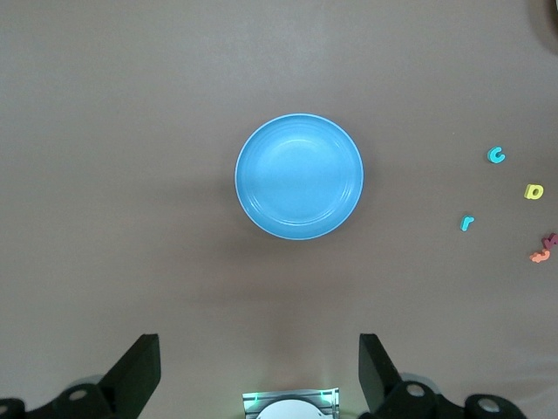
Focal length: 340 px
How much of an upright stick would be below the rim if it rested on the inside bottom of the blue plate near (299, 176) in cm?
~2 centimetres

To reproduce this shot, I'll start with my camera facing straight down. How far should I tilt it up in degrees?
~17°

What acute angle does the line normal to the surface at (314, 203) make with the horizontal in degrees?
~88°

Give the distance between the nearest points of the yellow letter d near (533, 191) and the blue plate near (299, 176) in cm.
~28 centimetres

